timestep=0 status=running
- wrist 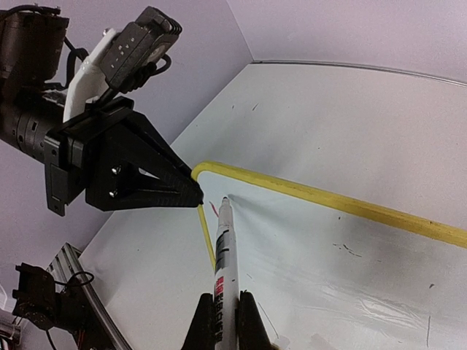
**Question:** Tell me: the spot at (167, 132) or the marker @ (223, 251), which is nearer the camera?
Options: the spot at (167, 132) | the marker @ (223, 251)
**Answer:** the marker @ (223, 251)

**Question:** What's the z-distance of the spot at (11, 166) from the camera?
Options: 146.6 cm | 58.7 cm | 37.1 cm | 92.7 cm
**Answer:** 37.1 cm

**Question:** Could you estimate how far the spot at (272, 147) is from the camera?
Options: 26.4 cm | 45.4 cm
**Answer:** 45.4 cm

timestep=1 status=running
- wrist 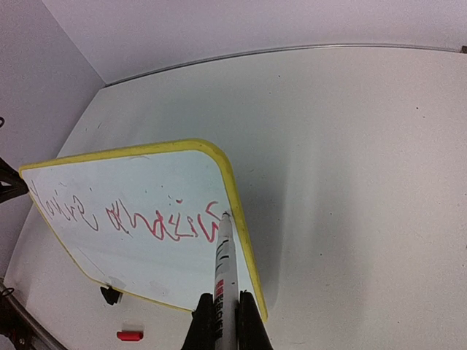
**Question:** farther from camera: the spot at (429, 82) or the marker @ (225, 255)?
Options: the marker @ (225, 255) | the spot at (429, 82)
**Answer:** the spot at (429, 82)

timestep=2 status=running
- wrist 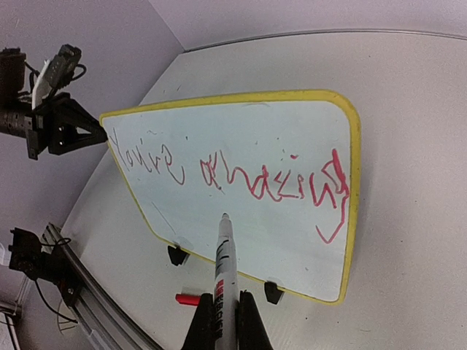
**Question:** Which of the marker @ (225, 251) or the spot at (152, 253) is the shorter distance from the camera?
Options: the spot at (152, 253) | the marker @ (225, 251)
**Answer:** the marker @ (225, 251)

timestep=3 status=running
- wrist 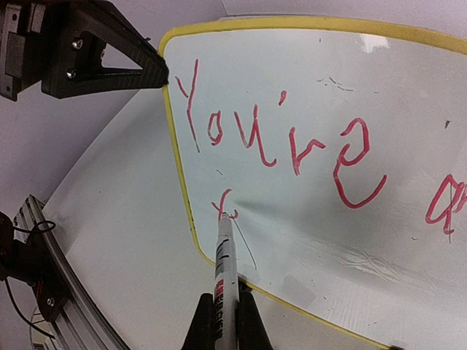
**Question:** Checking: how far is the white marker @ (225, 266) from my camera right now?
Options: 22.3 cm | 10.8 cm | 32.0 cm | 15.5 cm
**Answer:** 10.8 cm

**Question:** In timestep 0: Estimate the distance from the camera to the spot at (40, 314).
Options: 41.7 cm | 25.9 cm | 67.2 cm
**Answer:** 25.9 cm

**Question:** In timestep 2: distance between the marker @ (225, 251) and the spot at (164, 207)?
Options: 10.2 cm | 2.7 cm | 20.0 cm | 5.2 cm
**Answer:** 20.0 cm

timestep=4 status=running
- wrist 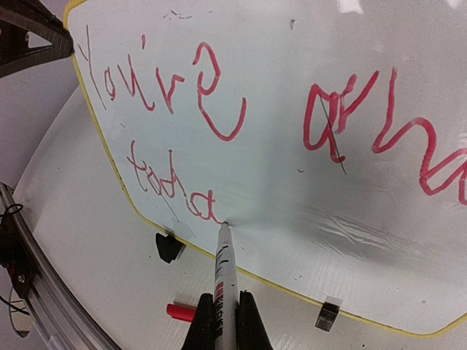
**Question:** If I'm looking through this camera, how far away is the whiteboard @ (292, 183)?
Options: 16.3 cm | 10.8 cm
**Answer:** 10.8 cm

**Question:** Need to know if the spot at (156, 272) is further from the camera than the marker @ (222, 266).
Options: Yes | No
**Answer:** Yes

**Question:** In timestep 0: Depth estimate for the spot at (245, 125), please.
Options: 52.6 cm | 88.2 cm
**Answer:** 52.6 cm

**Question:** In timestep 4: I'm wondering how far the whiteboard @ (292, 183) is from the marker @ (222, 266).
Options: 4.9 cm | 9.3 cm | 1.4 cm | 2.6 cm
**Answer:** 4.9 cm

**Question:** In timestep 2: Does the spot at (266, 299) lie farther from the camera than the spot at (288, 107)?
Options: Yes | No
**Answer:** Yes

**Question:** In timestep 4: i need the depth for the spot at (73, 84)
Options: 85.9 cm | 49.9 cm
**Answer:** 49.9 cm

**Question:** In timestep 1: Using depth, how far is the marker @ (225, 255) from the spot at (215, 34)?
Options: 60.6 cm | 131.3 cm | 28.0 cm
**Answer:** 60.6 cm

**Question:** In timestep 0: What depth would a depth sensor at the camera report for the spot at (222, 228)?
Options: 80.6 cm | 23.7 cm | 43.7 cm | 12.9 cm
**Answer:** 12.9 cm

